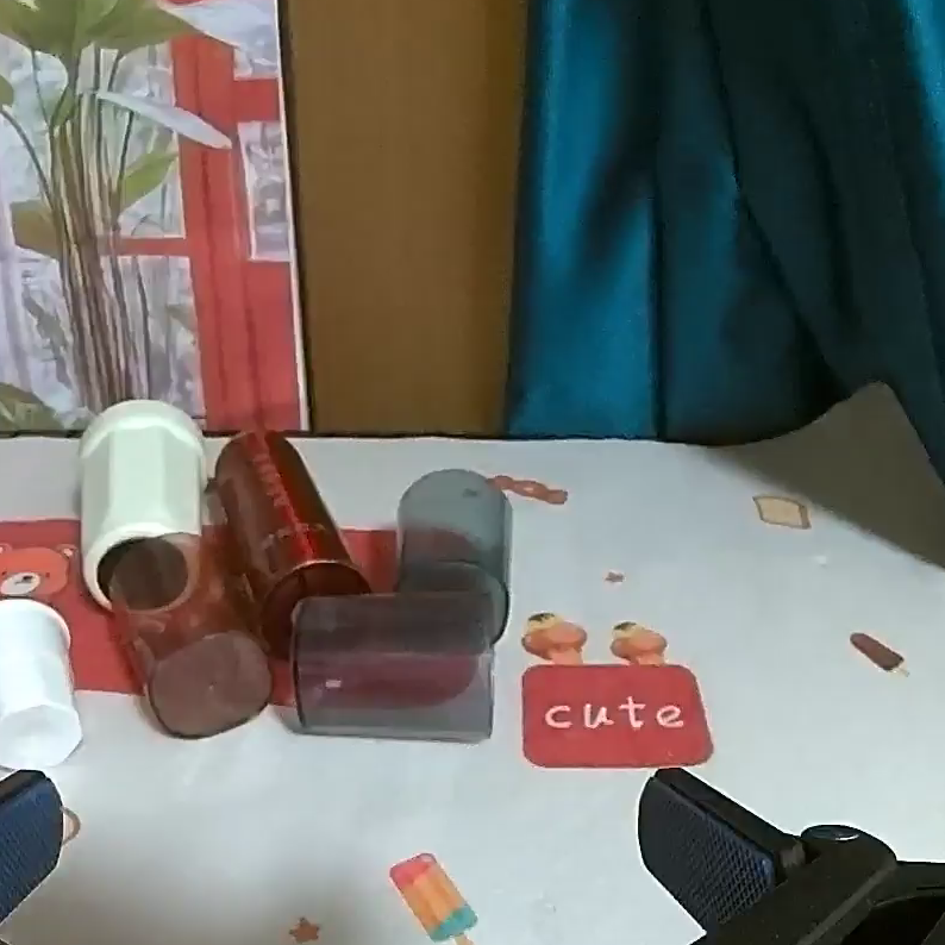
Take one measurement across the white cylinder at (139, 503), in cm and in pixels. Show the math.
True size ≈ 7.4 cm
Endpoints: (80, 503), (201, 503)
Apparent size = 201 - 80 = 121 px
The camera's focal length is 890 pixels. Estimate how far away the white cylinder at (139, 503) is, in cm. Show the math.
Depth = focal length × true size / apparent size = 890 × 7.4 / 121 = 54.4 cm
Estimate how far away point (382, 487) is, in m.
0.639
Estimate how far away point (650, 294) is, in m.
0.614
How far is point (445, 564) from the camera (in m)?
0.451
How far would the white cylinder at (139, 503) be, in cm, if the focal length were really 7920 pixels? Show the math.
Depth = focal length × true size / apparent size = 7920 × 7.4 / 121 = 484.4 cm
